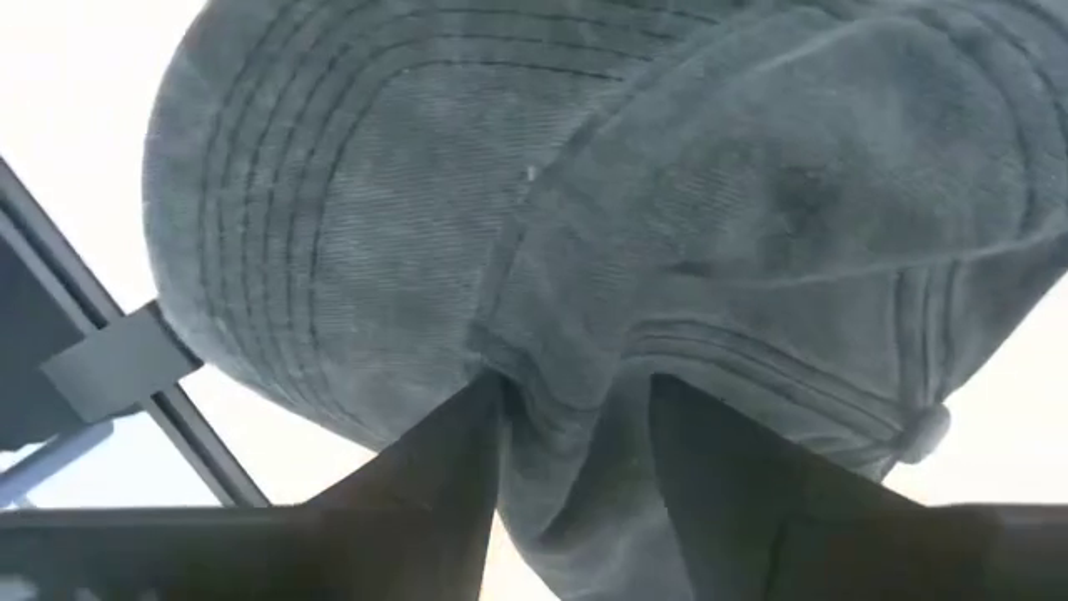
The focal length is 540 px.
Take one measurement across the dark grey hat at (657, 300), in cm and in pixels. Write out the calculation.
Real span ≈ 18.0 cm
Opposite edges: (162, 300), (1035, 300)
Span in the image = 1035 - 162 = 873 px
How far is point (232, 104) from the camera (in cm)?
10.2
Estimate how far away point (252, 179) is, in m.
0.105
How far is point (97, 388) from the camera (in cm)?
17.5
